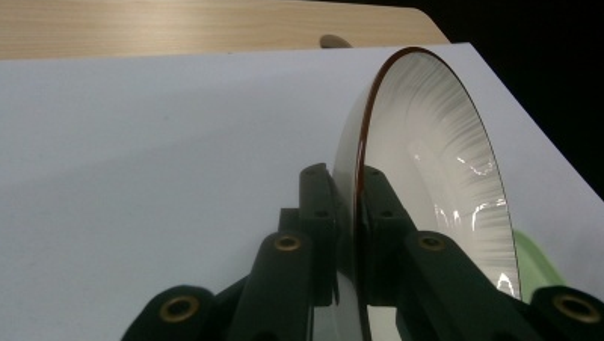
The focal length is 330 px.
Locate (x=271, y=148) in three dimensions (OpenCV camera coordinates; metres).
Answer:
(-0.023, -0.016, 0.246)

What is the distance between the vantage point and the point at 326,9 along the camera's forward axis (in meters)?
0.42

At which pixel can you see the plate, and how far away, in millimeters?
(440, 163), 197 millimeters

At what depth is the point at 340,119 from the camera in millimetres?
293

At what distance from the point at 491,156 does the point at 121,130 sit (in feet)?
0.75

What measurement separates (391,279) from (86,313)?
152 millimetres

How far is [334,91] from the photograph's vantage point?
0.31 meters

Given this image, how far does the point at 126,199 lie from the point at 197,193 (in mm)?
39

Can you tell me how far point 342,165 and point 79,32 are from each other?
0.26m

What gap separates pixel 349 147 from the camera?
0.327 feet

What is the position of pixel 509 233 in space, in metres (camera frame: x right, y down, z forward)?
(0.131, 0.039, 0.203)

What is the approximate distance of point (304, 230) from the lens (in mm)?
80

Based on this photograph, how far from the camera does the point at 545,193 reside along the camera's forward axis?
1.229 feet

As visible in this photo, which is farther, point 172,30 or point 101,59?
point 172,30

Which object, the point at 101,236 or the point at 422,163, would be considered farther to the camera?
the point at 422,163

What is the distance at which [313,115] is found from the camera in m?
0.28

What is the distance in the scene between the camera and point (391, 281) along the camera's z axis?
0.08m

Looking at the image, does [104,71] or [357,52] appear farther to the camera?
[357,52]
